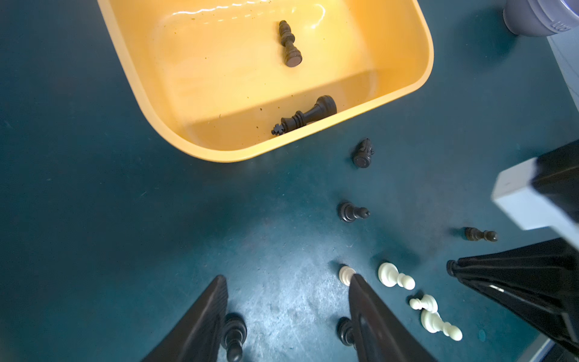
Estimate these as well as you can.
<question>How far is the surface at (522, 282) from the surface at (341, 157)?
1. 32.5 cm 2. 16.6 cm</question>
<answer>2</answer>
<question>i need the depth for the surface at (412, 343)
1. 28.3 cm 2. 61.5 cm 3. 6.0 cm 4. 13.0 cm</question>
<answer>3</answer>
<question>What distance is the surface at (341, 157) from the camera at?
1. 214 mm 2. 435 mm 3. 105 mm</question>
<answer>1</answer>
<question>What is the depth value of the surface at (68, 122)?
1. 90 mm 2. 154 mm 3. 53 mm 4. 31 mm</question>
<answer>2</answer>
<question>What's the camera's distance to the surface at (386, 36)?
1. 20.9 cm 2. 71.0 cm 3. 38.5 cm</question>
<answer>1</answer>
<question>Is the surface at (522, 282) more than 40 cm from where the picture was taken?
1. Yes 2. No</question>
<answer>2</answer>
